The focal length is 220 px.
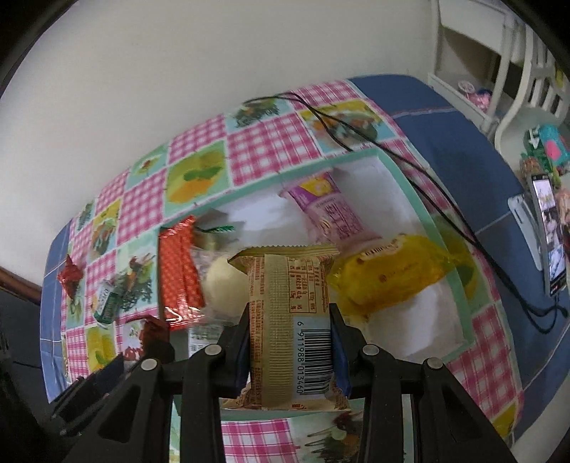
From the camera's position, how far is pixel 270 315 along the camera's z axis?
0.091 meters

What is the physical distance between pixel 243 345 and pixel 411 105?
1.392 feet

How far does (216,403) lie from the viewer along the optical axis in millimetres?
54

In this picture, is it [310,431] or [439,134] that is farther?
[439,134]

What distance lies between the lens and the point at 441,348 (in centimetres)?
15.2

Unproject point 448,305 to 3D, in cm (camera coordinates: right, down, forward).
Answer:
(15.0, 5.1, 16.2)

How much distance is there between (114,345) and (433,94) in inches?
28.78

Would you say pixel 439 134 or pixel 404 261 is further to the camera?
pixel 439 134

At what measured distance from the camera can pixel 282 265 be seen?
105mm

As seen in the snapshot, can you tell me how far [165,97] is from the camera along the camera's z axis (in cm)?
29.2

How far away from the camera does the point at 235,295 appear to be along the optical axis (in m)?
0.180

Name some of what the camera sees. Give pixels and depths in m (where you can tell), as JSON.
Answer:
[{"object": "phone", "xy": [550, 246]}, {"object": "yellow packet", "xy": [388, 274], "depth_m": 0.150}, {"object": "barcode", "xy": [313, 362], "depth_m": 0.085}, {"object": "black cable", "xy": [396, 155]}, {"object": "pink packet", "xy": [331, 213], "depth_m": 0.186}]

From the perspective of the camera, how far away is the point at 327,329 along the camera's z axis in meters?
0.093

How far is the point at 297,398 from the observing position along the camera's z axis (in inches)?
3.16

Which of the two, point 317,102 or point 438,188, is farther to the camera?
point 317,102

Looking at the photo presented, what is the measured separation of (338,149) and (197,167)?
8.36 inches

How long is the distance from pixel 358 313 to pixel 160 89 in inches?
18.73

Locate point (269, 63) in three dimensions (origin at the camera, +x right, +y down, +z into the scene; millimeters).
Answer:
(-36, -349, 297)
